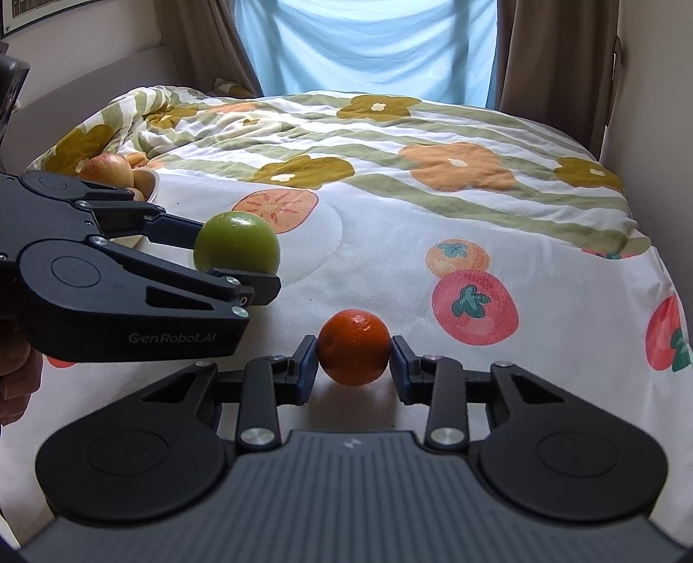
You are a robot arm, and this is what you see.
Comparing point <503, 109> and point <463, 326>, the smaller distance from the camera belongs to point <463, 326>.
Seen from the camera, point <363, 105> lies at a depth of 105.1 centimeters.
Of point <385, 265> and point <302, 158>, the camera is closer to point <385, 265>.
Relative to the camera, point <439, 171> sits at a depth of 68.5 centimeters.
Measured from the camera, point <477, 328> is 18.2 centimeters away.
